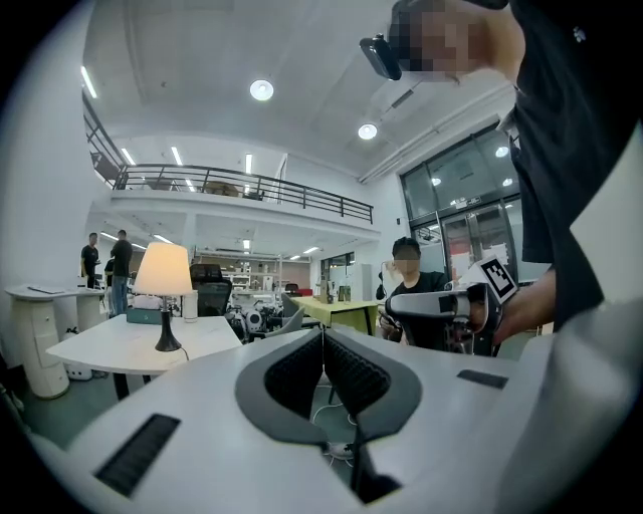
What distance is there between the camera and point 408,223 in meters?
4.06

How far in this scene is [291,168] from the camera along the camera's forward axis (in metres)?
4.03

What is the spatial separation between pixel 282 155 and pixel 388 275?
490.1cm

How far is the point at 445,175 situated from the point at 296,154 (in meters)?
4.28

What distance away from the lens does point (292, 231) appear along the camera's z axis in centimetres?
405.3

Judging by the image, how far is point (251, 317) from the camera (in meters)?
2.44

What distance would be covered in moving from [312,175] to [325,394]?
4909mm

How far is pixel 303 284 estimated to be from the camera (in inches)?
257.57

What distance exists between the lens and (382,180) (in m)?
4.66

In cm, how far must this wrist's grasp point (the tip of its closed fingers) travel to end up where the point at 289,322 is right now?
105.9

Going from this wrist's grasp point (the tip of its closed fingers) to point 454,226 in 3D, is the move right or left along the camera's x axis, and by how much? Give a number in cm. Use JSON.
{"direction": "right", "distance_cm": 322.8}

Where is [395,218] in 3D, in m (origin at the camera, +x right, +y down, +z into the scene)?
(2.194, -1.175, 4.250)

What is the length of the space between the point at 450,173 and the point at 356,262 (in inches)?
162.77

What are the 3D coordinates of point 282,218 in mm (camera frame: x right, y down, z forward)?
(-933, -922, 3468)

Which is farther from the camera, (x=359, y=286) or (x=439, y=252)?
(x=359, y=286)

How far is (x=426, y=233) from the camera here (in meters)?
3.69

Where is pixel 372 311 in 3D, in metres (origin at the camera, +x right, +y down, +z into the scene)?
(0.550, 0.603, 1.583)

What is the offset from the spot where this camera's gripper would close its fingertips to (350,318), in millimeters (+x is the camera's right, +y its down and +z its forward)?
(339, 718, 1699)

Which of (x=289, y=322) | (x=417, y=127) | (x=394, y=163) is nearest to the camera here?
(x=289, y=322)

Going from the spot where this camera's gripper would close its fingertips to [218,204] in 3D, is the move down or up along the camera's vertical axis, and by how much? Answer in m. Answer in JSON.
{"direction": "up", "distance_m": 1.198}

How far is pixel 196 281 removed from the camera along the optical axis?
1187 mm

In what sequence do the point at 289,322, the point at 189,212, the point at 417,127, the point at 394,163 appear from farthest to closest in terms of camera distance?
the point at 394,163
the point at 417,127
the point at 189,212
the point at 289,322

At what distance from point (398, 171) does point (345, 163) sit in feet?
5.86

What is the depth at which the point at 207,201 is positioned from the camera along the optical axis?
2.65 meters

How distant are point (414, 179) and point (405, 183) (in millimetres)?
325

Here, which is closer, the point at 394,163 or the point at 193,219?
the point at 193,219

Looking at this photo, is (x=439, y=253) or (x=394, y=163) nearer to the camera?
(x=439, y=253)
